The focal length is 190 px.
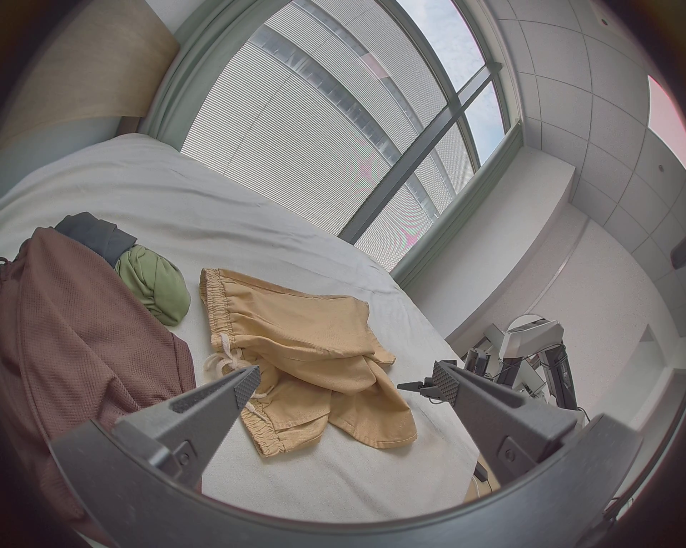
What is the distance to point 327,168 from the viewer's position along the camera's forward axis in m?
1.171

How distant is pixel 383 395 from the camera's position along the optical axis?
31.5 cm

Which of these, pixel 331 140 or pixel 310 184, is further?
pixel 310 184

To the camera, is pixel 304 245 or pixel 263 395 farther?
pixel 304 245

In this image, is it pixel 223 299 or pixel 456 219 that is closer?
pixel 223 299

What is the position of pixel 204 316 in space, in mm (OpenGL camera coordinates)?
(-213, -64, -240)

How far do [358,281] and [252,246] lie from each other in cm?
52.4

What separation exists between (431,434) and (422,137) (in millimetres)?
1813

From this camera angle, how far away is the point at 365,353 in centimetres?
32.2

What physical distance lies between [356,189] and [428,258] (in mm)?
1135

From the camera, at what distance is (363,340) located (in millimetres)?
345

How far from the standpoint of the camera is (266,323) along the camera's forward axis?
229 mm

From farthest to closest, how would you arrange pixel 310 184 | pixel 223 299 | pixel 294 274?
1. pixel 310 184
2. pixel 294 274
3. pixel 223 299

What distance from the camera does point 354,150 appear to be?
1.155 metres

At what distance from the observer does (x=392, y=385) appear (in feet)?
1.035

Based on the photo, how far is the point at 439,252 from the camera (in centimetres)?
194.2

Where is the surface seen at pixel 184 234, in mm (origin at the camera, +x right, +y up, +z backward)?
(-340, 88, -317)

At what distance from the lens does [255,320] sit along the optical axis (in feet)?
0.737

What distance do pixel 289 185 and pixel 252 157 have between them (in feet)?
1.016

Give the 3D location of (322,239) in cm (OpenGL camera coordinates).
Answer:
(-11.7, 21.1, -105.2)

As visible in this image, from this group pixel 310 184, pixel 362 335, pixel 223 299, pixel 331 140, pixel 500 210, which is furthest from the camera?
pixel 500 210

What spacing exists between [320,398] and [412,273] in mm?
1964

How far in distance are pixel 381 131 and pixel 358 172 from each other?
0.359 metres
